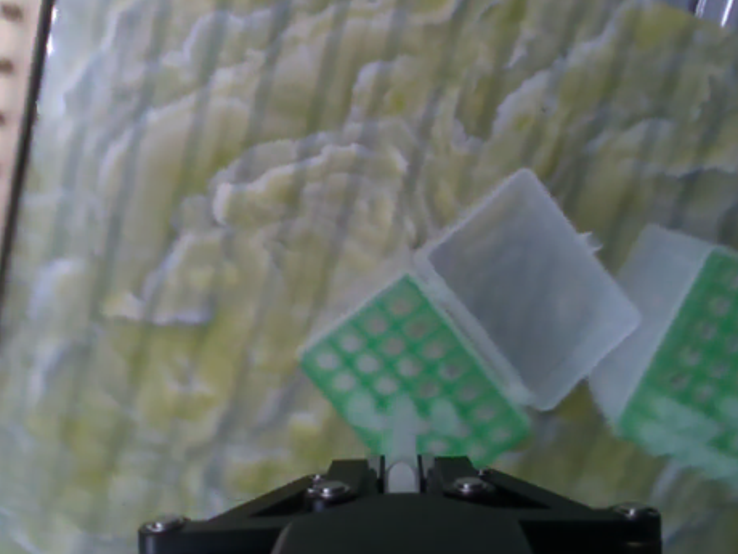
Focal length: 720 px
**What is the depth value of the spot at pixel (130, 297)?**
about 21.9 in

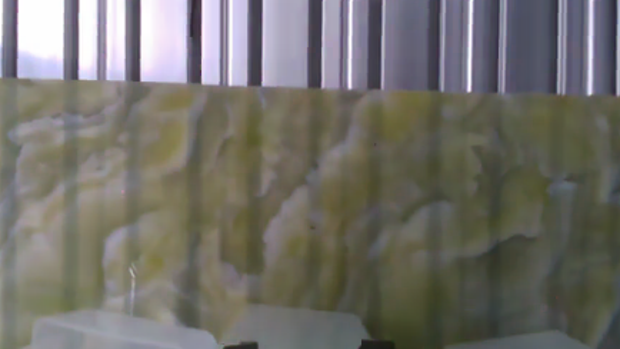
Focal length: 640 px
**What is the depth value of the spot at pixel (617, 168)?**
about 16.7 in

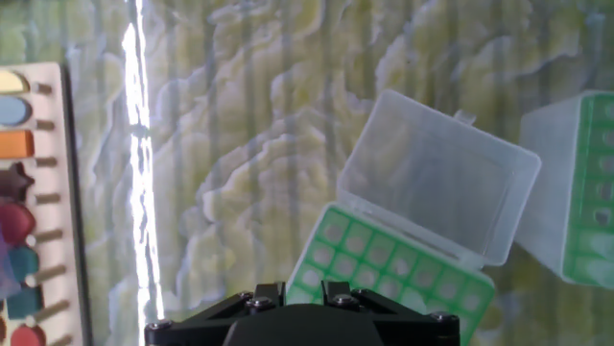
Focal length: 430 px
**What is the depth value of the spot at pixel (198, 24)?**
about 17.4 in

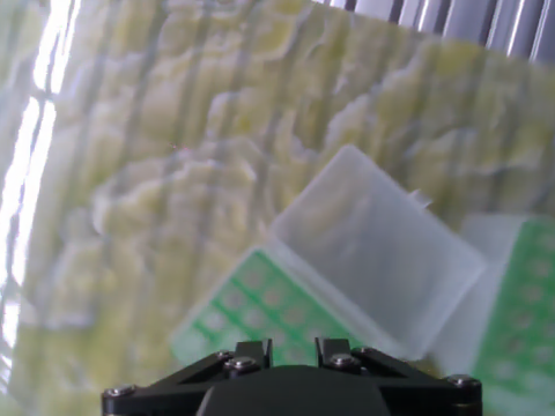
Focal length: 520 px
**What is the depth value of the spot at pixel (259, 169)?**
about 18.0 in

